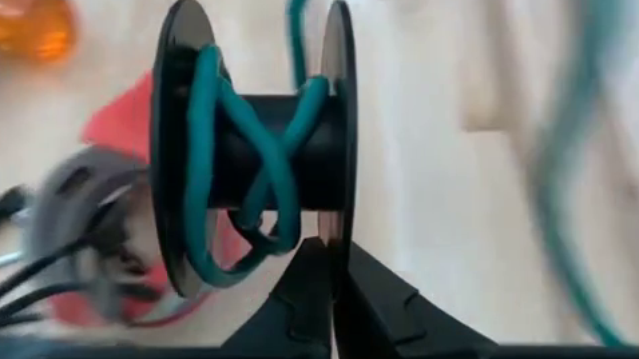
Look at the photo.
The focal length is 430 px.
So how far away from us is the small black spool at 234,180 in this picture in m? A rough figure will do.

Roughly 0.10m.

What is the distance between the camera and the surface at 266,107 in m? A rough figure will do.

0.10m.

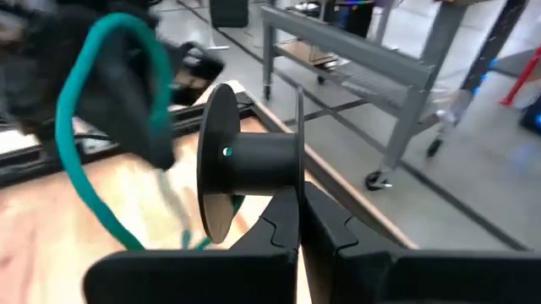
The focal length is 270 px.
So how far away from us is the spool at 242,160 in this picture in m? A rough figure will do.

Roughly 0.12m.

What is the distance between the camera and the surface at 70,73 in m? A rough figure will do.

0.15m.

